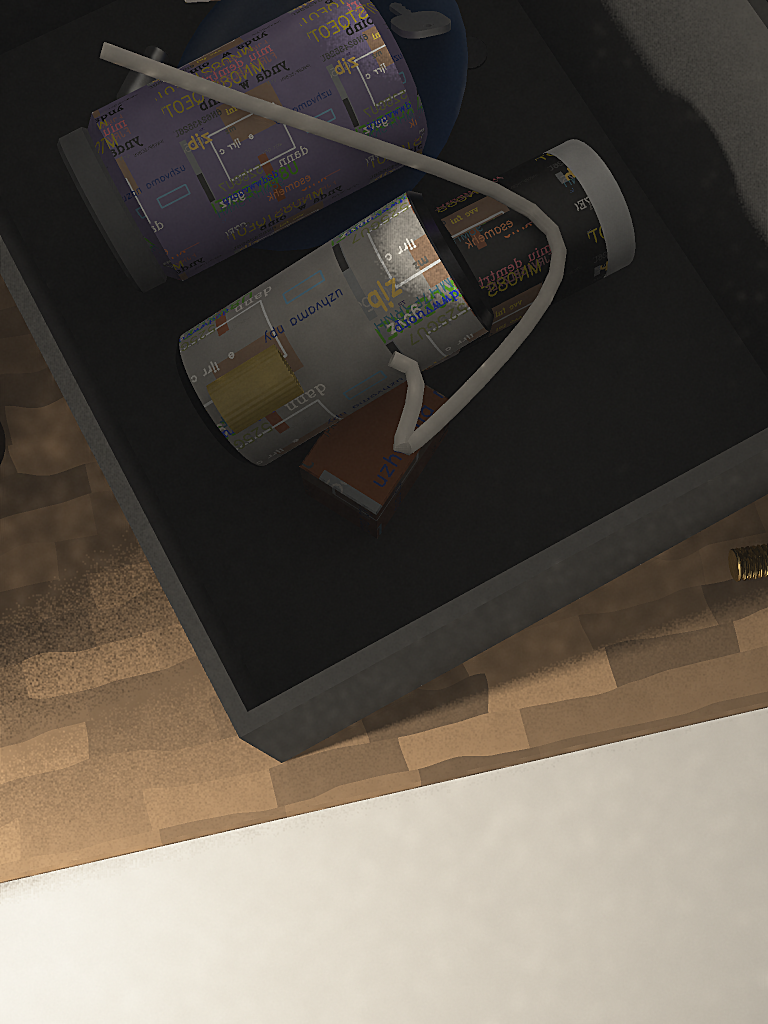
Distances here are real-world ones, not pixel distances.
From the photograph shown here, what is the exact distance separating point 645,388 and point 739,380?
1.82 inches

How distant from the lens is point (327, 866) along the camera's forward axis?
1234mm

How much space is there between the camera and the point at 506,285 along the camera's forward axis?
568 mm

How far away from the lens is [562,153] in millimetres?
580

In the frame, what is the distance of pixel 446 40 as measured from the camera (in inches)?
23.29

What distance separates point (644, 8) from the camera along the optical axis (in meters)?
0.55

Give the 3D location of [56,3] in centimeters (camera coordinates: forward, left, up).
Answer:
(64.8, 16.8, 26.1)

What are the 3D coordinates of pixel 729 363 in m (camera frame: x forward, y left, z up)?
(0.618, -0.169, 0.073)

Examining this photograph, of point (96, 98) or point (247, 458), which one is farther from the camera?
point (96, 98)

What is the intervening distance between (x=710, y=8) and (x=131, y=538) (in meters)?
0.34

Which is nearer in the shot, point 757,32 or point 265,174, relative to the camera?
point 757,32

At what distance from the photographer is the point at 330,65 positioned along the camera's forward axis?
52.7cm

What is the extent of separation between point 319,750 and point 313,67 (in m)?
0.30

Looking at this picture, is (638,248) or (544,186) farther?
(638,248)

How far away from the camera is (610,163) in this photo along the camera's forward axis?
2.113 feet

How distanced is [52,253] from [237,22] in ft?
0.50

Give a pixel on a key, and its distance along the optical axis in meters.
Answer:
(418, 22), 0.584 meters

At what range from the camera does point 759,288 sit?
22.75 inches
